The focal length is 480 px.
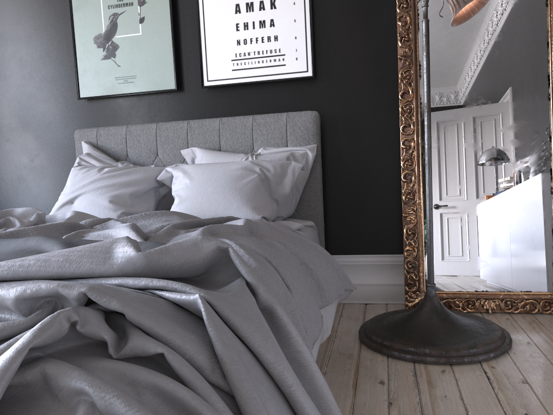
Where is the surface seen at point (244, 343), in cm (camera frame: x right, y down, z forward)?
(-7, 27, 101)

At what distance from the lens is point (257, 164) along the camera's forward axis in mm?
2762

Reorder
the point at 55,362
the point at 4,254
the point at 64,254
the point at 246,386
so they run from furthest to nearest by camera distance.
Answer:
1. the point at 4,254
2. the point at 64,254
3. the point at 246,386
4. the point at 55,362

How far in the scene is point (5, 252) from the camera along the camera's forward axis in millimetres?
1435

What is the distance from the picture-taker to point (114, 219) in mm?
2223

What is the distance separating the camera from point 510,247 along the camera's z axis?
113 inches

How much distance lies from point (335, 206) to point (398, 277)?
634 mm

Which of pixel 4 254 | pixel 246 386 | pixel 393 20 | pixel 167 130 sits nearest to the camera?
pixel 246 386

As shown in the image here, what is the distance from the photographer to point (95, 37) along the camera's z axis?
346 centimetres

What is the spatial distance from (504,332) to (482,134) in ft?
3.89

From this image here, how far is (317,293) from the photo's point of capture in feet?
6.72

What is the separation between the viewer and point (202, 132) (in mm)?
3235

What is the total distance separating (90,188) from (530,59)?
8.88 ft

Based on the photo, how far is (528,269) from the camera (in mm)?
2852

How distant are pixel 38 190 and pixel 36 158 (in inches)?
9.7

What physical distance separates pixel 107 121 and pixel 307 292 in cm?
245

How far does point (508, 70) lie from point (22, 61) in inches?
135

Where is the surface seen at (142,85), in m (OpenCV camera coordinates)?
(-0.95, -0.94, 3.41)

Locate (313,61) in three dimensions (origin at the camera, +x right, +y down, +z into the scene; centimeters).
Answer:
(24, -102, 313)

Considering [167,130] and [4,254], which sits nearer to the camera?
[4,254]

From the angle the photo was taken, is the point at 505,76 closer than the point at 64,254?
No

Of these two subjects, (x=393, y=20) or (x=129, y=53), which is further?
(x=129, y=53)

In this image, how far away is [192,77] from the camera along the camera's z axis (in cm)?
338
